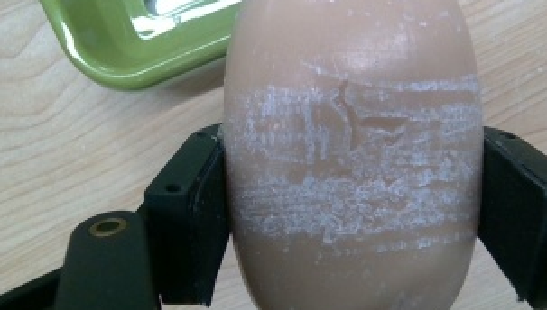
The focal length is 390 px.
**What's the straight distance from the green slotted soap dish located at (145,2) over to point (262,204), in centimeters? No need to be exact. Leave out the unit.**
12

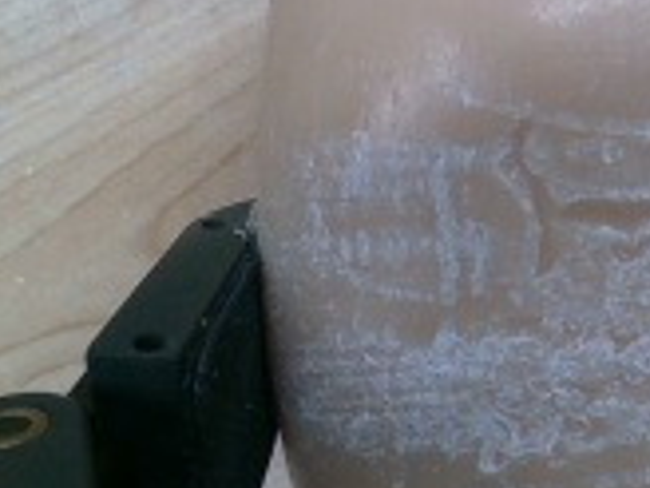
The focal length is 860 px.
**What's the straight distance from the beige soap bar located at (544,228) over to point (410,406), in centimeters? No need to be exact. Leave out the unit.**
2

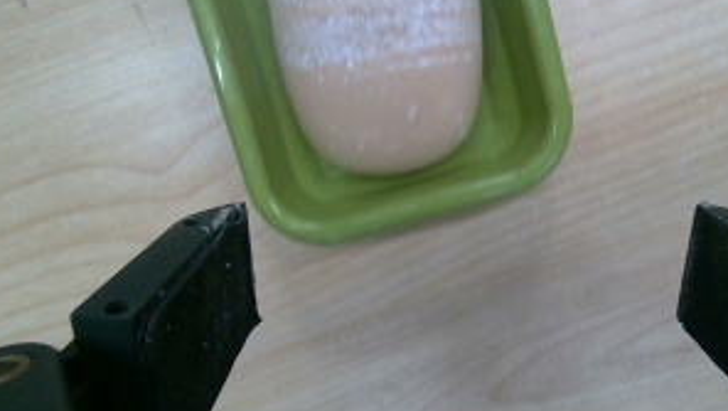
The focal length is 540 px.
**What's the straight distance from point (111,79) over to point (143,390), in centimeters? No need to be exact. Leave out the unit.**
15

